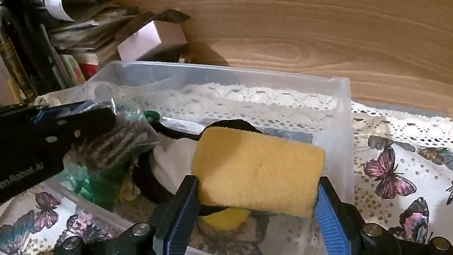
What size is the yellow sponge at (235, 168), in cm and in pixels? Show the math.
Physical size ≈ 6.1 cm
Endpoints: (191, 162), (318, 180)
Apparent size = √((318 - 191)² + (180 - 162)²) = 128 px
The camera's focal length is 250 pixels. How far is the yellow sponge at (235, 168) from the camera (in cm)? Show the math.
Distance = focal length × physical size / apparent size = 250 × 6.1 / 128 = 11.9 cm
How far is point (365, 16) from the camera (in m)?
0.268
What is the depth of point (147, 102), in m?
0.283
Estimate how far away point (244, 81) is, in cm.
21.8
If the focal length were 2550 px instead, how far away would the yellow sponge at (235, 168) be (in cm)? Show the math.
Distance = focal length × physical size / apparent size = 2550 × 6.1 / 128 = 121.5 cm
